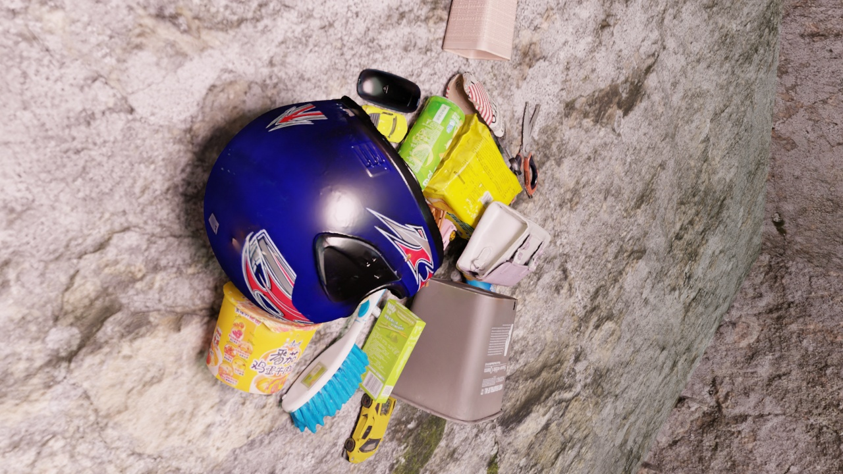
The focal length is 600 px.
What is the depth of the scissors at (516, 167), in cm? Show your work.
Opposite edges: (499, 140), (530, 198)
Real size across the line of sight ≈ 12.9 cm
Apparent size = sqrt((530 - 499)^2 + (198 - 140)^2) = 66 px
Distance = focal length * real size / apparent size = 600 * 12.9 / 66 = 117.3 cm
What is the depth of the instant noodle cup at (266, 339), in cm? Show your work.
Opposite edges: (223, 286), (316, 331)
Real size across the line of sight ≈ 13.8 cm
Apparent size = sqrt((316 - 223)^2 + (331 - 286)^2) = 103 px
Distance = focal length * real size / apparent size = 600 * 13.8 / 103 = 80.4 cm
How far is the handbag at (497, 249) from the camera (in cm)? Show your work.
Opposite edges: (510, 207), (469, 279)
Real size across the line of sight ≈ 15.5 cm
Apparent size = sqrt((510 - 469)^2 + (279 - 207)^2) = 83 px
Distance = focal length * real size / apparent size = 600 * 15.5 / 83 = 112.0 cm
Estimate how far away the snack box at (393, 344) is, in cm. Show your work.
Opposite edges: (408, 309), (366, 392)
Real size across the line of sight ≈ 16.0 cm
Apparent size = sqrt((408 - 366)^2 + (392 - 309)^2) = 93 px
Distance = focal length * real size / apparent size = 600 * 16.0 / 93 = 103.2 cm
